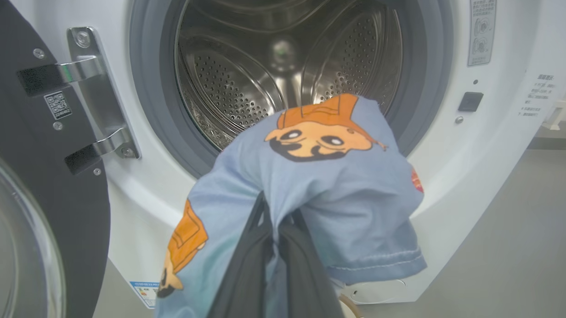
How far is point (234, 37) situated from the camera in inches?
19.21

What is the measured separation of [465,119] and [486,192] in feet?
0.408

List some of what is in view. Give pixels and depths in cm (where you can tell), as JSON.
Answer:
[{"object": "cloth", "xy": [319, 178]}, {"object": "washing machine door", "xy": [43, 187], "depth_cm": 17.3}]

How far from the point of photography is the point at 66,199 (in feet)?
0.631

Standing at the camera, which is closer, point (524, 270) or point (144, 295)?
point (144, 295)

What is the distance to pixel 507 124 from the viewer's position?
25.1cm

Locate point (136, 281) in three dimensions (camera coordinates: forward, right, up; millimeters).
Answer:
(391, -259, -218)

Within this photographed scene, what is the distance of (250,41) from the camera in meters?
0.494

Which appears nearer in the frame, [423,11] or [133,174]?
[423,11]

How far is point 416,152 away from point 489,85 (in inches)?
4.14

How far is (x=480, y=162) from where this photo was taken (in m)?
0.280

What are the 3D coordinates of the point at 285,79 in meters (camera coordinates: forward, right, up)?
(0.556, 0.005, 0.198)

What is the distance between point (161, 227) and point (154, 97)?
0.611ft

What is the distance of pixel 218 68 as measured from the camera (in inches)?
21.48

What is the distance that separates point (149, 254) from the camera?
35.0 centimetres

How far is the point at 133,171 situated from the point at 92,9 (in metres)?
0.181

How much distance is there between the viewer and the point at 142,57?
0.212 meters
